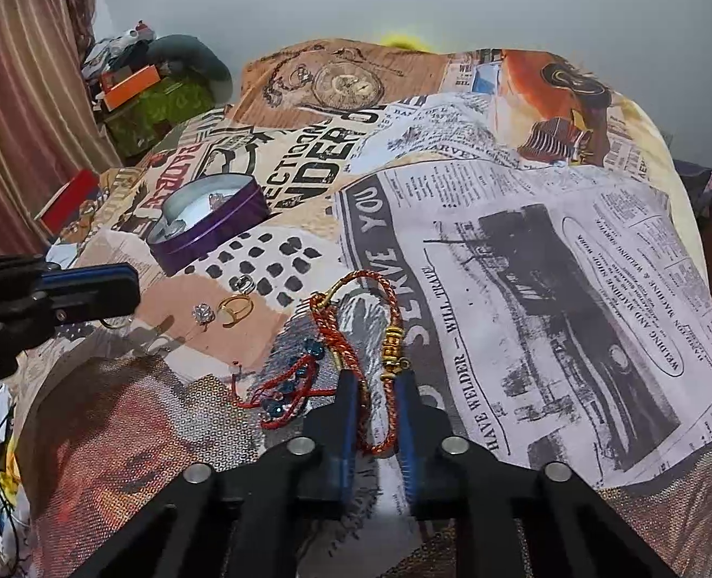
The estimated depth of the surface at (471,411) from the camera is 0.113 metres.
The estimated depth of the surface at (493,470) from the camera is 0.067 metres.
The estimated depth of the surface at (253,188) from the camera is 0.246 metres.
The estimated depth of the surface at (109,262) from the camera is 0.265 metres.
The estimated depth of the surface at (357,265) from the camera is 0.166 metres.
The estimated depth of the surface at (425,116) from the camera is 0.333 metres.
